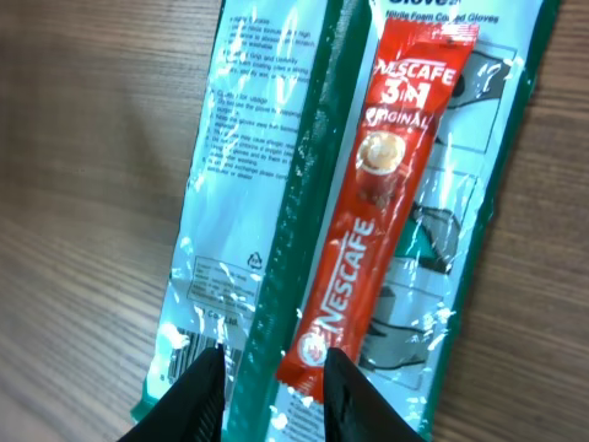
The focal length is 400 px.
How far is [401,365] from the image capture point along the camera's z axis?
0.524 feet

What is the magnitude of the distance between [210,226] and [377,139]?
0.284 ft

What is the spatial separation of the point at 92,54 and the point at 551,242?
253mm

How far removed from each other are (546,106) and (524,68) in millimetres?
17

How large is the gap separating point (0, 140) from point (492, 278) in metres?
0.309

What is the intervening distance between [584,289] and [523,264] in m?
0.021

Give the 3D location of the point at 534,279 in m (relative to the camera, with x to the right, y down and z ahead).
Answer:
(0.091, 0.022, 0.156)

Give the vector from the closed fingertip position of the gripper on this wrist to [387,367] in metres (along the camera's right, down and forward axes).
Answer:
(0.042, 0.024, 0.067)

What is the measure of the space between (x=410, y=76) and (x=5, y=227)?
27.6 centimetres

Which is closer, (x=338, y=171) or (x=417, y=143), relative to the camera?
(x=417, y=143)

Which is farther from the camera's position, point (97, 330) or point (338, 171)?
point (97, 330)

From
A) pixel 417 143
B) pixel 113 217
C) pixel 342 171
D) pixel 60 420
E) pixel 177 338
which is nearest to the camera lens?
pixel 417 143

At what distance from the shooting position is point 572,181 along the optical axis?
15.0 cm

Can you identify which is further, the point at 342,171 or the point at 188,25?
the point at 188,25

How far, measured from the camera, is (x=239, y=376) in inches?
7.29

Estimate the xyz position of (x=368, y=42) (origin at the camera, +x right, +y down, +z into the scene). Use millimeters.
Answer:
(30, -72, 162)

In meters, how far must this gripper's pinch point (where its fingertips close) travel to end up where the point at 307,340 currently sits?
0.074

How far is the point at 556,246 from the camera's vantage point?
0.153 metres

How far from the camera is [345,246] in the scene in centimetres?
15.9

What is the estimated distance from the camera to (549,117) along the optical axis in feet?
0.497

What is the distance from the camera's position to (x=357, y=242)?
0.157 metres

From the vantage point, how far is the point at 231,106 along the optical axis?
18.4cm

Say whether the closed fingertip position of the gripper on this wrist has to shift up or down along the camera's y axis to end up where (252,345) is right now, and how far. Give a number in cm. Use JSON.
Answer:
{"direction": "down", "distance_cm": 2.3}

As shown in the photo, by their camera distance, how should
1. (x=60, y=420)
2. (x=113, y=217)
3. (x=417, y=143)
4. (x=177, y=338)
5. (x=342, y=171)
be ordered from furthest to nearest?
(x=60, y=420) > (x=113, y=217) > (x=177, y=338) > (x=342, y=171) > (x=417, y=143)

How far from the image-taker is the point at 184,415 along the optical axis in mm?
61

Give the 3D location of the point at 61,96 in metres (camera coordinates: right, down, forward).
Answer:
(-0.146, -0.078, 0.240)

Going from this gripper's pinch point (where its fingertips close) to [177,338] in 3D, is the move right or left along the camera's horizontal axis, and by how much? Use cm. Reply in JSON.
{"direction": "left", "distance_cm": 5.4}
